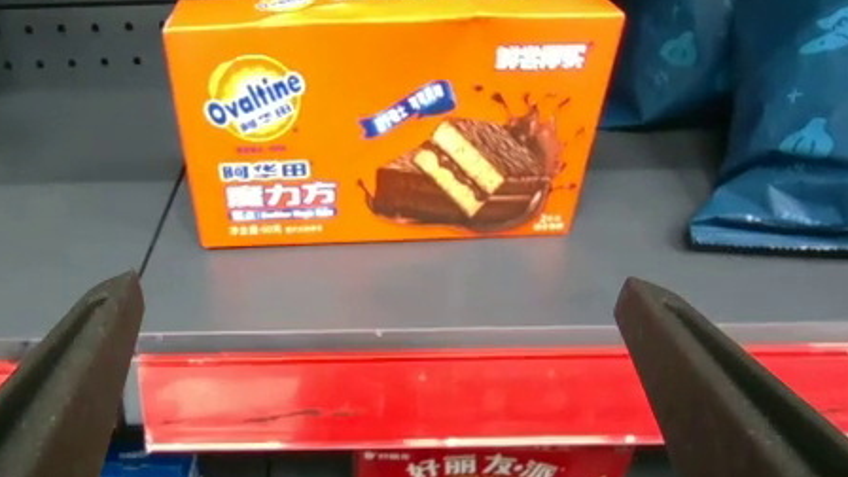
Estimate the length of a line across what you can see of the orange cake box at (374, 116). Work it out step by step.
True size: about 17.8 cm
Edge pixels: (179, 123), (601, 108)
Apparent size = sqrt((601 - 179)^2 + (123 - 108)^2) = 422 px
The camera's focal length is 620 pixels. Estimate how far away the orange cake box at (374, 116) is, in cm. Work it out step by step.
Depth = focal length * true size / apparent size = 620 * 17.8 / 422 = 26.2 cm
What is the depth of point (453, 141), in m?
0.267
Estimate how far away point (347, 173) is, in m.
0.274
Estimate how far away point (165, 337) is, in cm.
25.4
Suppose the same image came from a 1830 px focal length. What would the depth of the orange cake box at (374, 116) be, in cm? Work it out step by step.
Depth = focal length * true size / apparent size = 1830 * 17.8 / 422 = 77.2 cm
